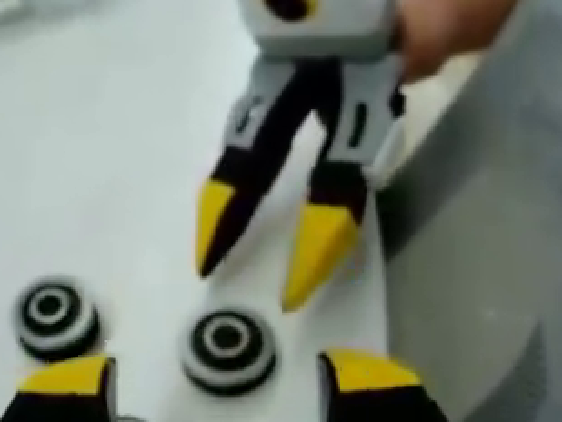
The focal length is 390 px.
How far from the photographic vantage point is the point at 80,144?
279mm

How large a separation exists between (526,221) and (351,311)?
0.110 m

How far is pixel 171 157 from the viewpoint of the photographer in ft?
0.921

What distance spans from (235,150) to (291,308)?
8.7 cm

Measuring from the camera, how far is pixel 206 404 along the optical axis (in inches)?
6.05

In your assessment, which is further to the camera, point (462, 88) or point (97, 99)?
point (97, 99)

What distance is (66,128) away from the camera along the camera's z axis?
295 mm

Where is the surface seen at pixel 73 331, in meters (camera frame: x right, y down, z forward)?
(-0.089, 0.056, 0.147)

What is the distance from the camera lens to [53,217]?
0.716ft

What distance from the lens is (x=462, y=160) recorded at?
0.773ft

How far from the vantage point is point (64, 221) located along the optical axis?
218 millimetres

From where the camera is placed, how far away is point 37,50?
441 mm

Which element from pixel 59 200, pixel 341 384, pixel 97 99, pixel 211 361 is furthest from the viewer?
pixel 97 99

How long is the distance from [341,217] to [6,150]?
278mm

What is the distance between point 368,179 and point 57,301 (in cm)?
15.4

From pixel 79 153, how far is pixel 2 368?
0.183 metres

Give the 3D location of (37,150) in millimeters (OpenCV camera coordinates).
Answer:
(-198, -48, 269)

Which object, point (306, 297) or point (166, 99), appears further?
point (166, 99)

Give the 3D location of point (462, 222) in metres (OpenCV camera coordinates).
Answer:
(0.117, 0.009, 0.228)

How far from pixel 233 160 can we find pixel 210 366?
0.103 metres

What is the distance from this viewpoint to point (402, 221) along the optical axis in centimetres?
27.3

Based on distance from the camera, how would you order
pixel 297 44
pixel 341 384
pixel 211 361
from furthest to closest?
pixel 297 44 → pixel 211 361 → pixel 341 384

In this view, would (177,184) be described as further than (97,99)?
No
